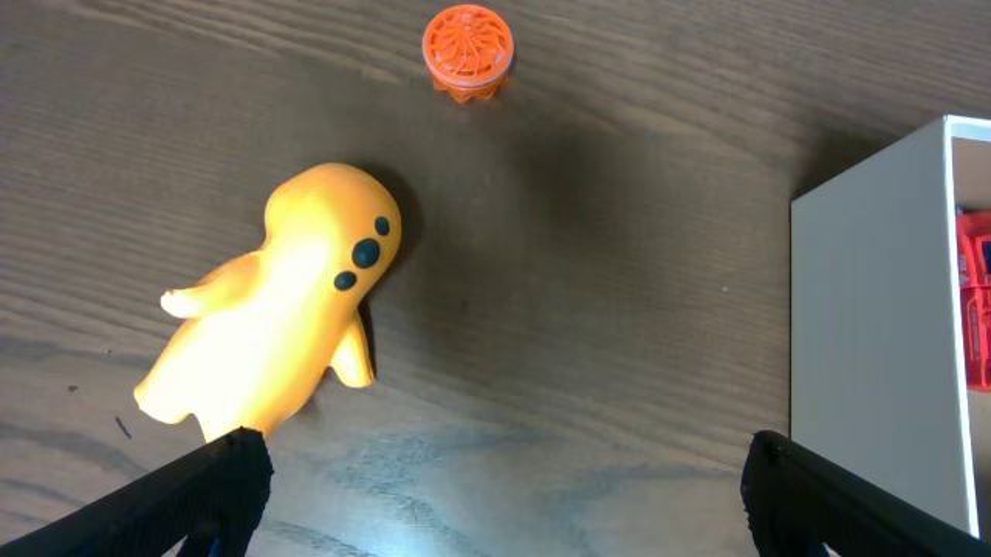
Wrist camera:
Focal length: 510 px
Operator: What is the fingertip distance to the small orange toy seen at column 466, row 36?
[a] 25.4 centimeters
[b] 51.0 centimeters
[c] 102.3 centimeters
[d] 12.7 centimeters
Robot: [a] 25.4 centimeters
